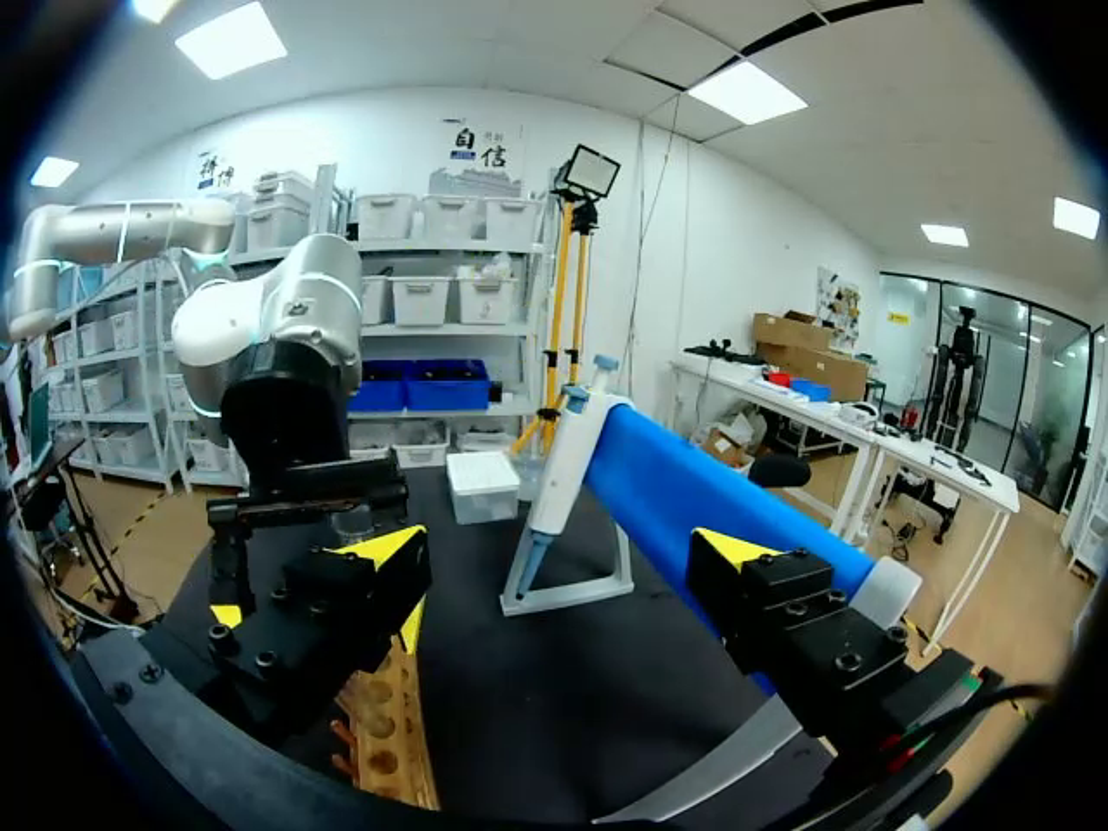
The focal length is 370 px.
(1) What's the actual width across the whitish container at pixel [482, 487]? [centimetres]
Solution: 11 cm
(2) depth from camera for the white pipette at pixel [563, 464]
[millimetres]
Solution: 265 mm.
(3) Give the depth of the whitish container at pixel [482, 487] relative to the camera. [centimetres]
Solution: About 53 cm.
